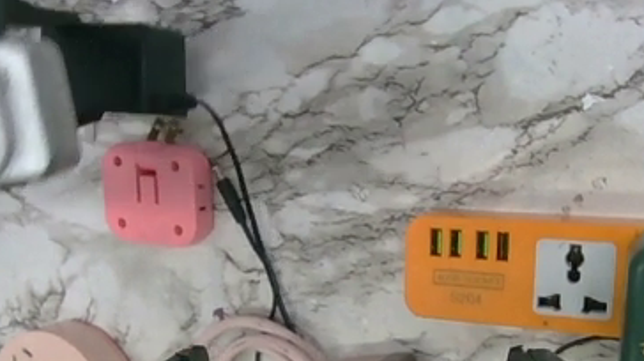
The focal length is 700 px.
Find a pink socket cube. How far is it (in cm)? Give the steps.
Position in the image: (158, 181)
Opposite edges: (158, 142), (158, 245)
Apparent size = 245 - 142 = 103 px
Real size ≈ 5.8 cm
Distance = focal length × real size / apparent size = 700 × 5.8 / 103 = 39.4 cm
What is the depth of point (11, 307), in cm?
47.1
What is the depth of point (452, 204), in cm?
35.0
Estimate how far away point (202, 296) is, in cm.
41.3
